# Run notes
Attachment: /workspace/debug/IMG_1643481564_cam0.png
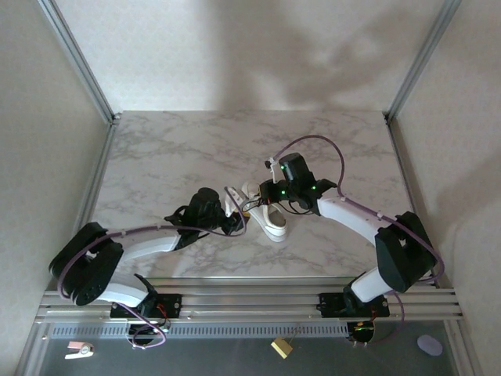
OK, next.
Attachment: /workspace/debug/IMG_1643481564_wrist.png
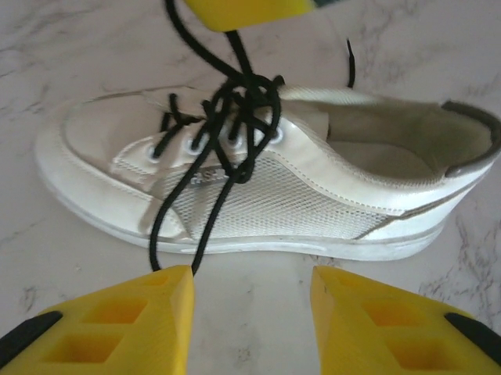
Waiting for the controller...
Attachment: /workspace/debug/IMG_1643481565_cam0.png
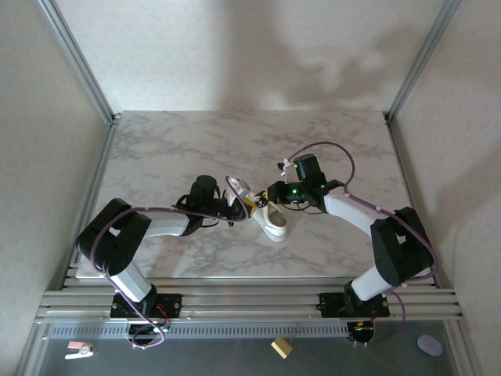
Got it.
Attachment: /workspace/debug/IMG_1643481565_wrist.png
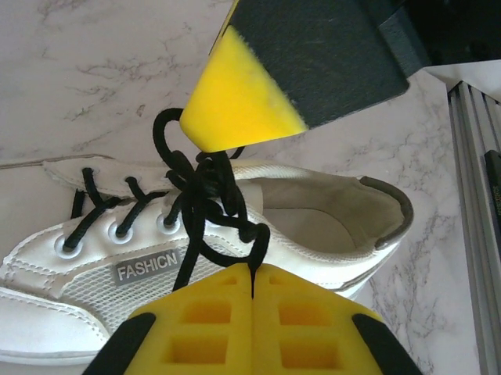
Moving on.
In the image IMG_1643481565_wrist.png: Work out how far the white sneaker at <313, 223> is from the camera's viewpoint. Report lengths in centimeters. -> It's 19 cm away.
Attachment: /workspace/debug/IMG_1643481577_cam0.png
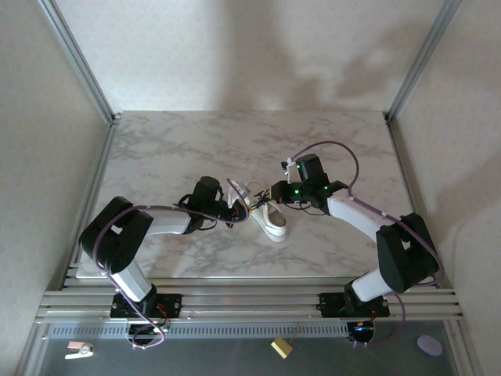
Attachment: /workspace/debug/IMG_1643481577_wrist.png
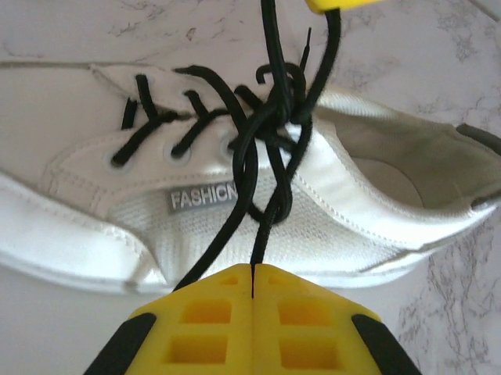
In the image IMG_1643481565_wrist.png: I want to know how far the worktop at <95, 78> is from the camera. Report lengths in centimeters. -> Around 25 cm.
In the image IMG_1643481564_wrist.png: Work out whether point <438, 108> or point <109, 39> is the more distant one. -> Point <109, 39> is the more distant one.
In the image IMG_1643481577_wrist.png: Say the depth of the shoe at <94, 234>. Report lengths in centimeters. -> About 10 cm from the camera.
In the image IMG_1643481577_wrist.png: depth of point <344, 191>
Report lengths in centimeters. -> It's roughly 11 cm from the lens.
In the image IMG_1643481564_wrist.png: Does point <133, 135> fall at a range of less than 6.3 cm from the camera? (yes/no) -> no
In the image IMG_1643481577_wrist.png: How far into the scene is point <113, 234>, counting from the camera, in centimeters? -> 10 cm.
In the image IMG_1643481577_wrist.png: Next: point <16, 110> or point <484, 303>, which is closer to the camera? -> That's point <16, 110>.
